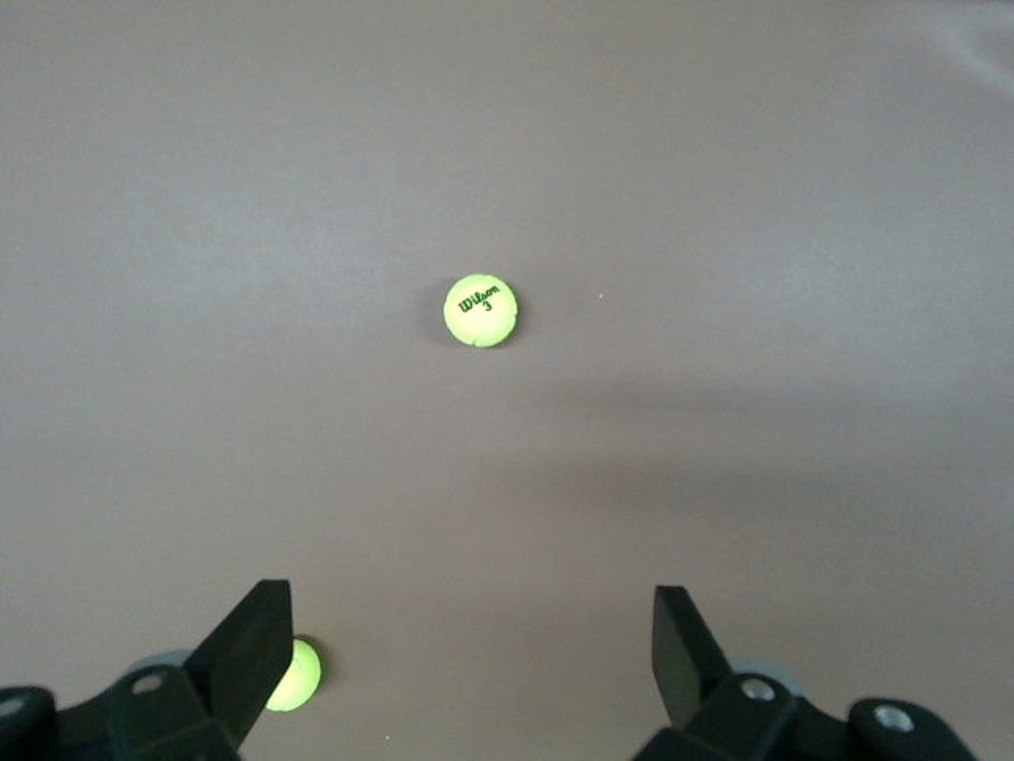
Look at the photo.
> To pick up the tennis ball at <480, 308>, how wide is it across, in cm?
6.8
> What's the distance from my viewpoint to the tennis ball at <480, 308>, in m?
0.564
